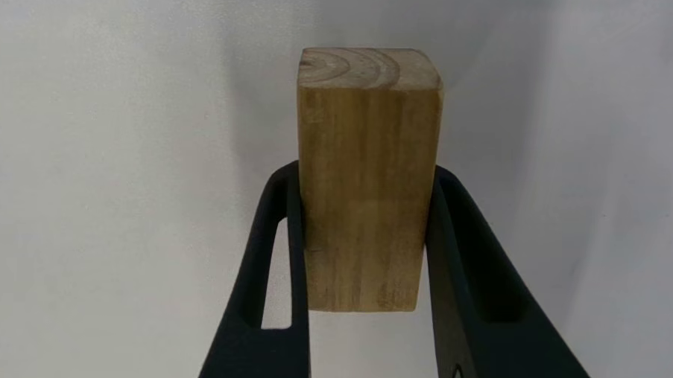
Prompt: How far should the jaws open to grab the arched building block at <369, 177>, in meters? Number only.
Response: 0.028

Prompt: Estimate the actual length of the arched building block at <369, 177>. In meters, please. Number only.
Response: 0.063

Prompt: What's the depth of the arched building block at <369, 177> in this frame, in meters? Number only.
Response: 0.102

